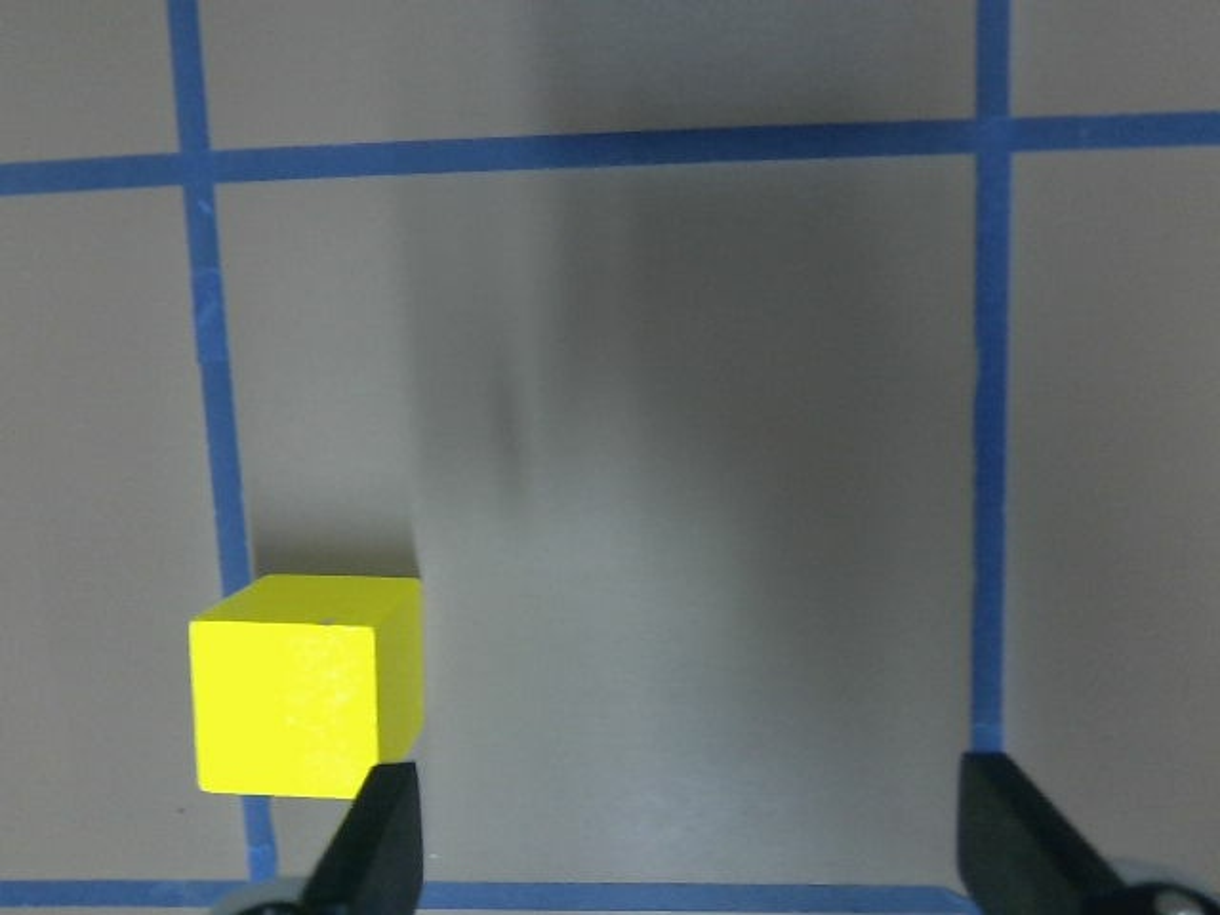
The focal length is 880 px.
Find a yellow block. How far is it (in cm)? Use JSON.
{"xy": [307, 662], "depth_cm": 23.8}
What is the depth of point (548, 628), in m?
0.28
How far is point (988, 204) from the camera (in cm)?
26.1
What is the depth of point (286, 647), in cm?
23.8
